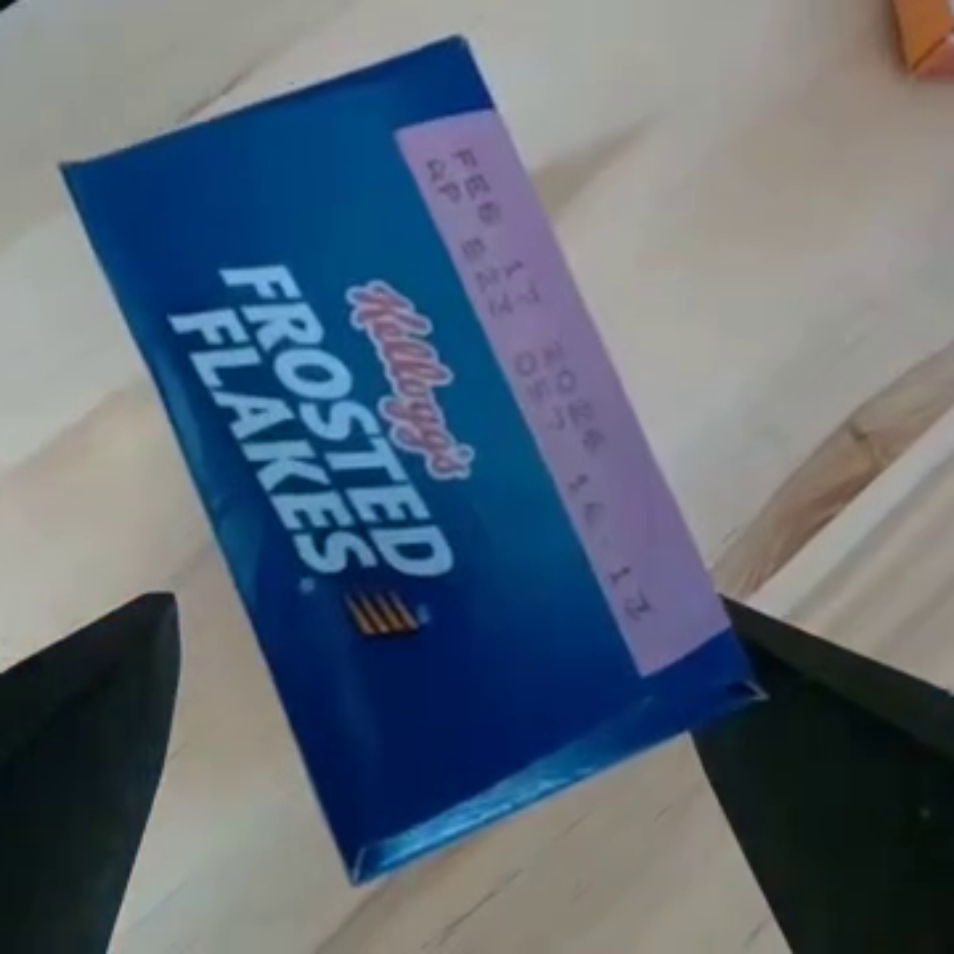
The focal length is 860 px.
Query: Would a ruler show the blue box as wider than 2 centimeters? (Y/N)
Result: Y
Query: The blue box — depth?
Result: 7.5 centimeters
